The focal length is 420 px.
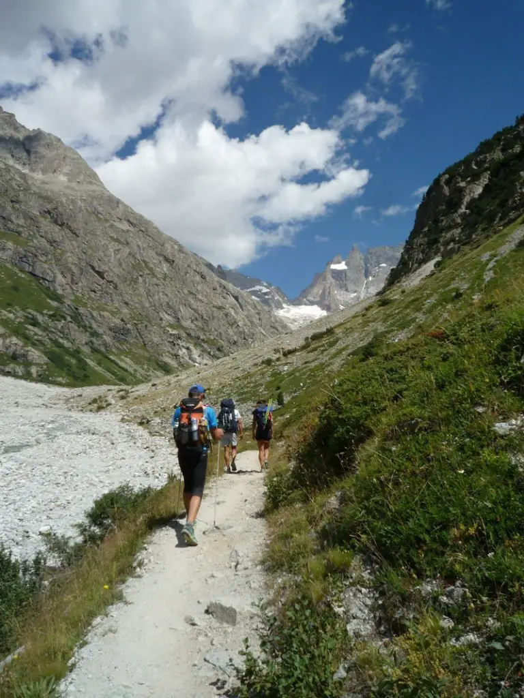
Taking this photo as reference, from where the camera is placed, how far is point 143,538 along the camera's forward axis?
996 cm

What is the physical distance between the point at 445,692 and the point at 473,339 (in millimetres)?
7479

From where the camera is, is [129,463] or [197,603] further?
[129,463]

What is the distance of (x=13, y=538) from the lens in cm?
1580

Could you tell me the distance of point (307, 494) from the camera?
9773 millimetres

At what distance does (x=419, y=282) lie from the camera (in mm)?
54156

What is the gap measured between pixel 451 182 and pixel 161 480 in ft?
252

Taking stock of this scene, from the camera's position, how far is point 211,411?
10648 mm

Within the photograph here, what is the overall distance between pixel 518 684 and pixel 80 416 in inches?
2473

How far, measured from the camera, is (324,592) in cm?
579

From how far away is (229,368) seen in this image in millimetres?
60000

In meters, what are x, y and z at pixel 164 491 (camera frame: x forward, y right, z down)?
(13.72, -3.22, 4.70)

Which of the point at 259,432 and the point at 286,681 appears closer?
the point at 286,681

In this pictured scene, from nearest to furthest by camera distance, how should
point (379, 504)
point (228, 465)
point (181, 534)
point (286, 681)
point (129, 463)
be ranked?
point (286, 681) < point (379, 504) < point (181, 534) < point (228, 465) < point (129, 463)

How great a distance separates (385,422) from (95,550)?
340 inches

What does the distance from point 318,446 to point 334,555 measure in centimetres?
510

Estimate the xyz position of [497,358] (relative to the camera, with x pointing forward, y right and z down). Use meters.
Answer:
(8.12, 4.59, 0.18)

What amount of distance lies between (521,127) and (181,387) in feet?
230

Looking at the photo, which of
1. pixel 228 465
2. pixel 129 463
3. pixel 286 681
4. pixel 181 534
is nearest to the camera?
pixel 286 681

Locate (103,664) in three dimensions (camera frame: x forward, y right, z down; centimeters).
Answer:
(563, -214, 426)

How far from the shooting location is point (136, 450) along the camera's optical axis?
32.3 metres

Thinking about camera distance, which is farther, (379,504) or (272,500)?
(272,500)

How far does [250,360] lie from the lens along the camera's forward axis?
6075cm
